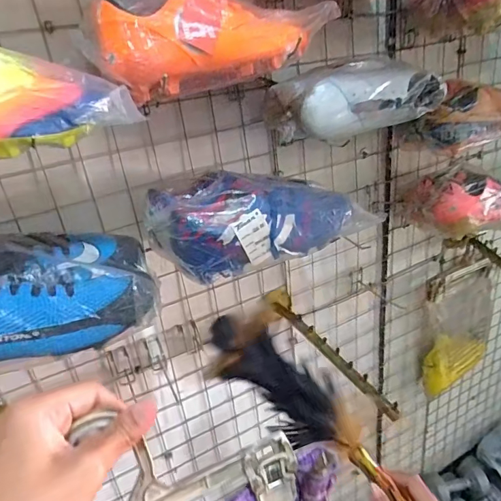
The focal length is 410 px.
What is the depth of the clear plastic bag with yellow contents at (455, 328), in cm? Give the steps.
Edges: (485, 259), (428, 398)
Physical span: about 38.7 cm
Apparent span = sqrt((485 - 428)^2 + (398 - 259)^2) = 150 px
Distance = focal length * physical span / apparent span = 410 * 38.7 / 150 = 105.8 cm
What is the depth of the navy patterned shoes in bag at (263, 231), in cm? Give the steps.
Edges: (155, 250), (345, 194)
Physical span: about 25.7 cm
Apparent span = sqrt((345 - 155)^2 + (250 - 194)^2) = 198 px
Distance = focal length * physical span / apparent span = 410 * 25.7 / 198 = 53.2 cm
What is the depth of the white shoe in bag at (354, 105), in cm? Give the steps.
Edges: (269, 128), (427, 71)
Physical span: about 23.7 cm
Apparent span = sqrt((427 - 269)^2 + (128 - 71)^2) = 168 px
Distance = focal length * physical span / apparent span = 410 * 23.7 / 168 = 57.8 cm
